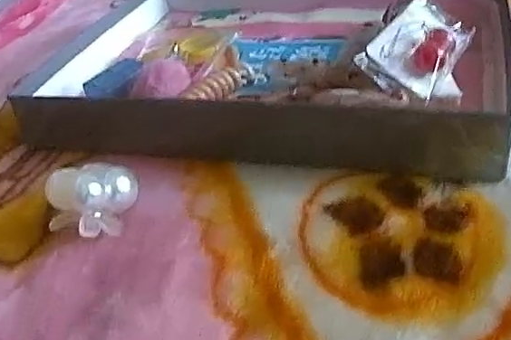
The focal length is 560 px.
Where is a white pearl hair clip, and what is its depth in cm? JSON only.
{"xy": [91, 195], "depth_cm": 25.4}
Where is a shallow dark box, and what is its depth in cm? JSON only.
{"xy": [271, 139], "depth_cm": 28.3}
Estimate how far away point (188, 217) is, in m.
0.27
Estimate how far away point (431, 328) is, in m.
0.21
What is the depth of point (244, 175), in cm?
28.8
